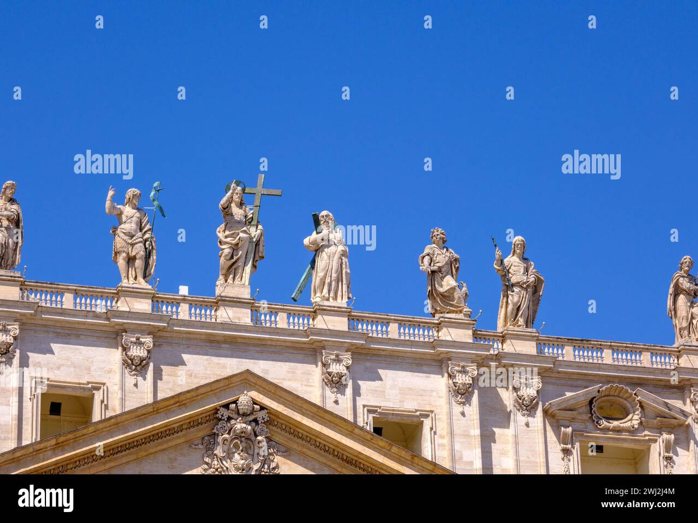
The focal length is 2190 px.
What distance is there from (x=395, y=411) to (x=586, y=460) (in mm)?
6961

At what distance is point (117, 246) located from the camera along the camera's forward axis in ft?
213

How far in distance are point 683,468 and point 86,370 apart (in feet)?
62.4

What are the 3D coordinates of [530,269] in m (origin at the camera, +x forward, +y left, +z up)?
(69.13, -5.73, -0.27)

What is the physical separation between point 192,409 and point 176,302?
4.83m

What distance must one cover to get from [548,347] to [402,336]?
198 inches

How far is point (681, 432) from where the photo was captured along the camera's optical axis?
68.9m

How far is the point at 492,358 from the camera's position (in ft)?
220

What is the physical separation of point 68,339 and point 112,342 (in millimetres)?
1298

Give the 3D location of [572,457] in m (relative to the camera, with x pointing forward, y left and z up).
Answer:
(67.32, -6.86, -6.01)

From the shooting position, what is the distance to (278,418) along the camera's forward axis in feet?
203

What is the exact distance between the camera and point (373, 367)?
6613 centimetres

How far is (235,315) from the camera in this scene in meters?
65.1

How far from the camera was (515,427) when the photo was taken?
2633 inches

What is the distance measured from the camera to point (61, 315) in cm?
6333

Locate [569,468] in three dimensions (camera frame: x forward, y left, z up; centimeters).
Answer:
(6701, -674, -633)

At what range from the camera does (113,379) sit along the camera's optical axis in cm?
6346
